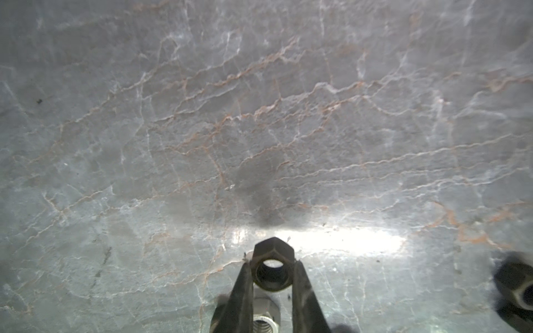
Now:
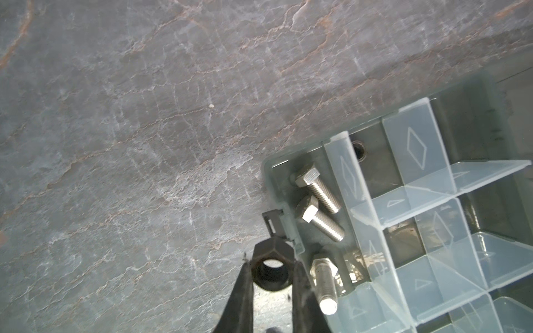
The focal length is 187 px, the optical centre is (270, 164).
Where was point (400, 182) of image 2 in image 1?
out of view
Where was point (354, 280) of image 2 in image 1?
out of view
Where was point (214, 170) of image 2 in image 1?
out of view
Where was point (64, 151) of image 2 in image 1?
out of view
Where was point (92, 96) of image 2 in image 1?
out of view
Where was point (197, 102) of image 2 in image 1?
out of view
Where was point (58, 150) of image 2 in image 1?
out of view
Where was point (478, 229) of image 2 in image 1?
out of view
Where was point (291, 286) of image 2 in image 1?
on the gripper
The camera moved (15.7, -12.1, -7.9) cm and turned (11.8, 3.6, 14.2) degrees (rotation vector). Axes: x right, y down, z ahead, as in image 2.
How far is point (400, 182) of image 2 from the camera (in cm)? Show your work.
Same point in image 1: out of view, so can't triangulate
Depth ~ 18.6 cm
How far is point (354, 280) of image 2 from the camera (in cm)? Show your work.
Same point in image 1: out of view, so can't triangulate
Depth ~ 18.8 cm
